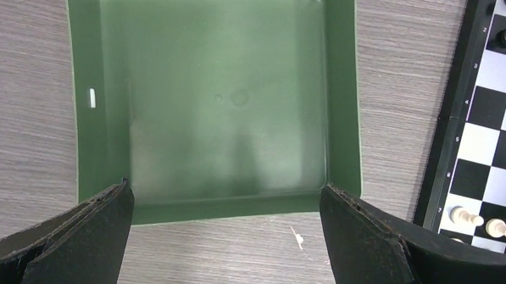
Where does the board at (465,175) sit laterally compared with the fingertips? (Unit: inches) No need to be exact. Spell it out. Right eight inches
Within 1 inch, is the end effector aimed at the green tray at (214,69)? No
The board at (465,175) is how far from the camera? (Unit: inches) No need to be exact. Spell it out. Eleven inches
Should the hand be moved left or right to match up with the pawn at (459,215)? Right
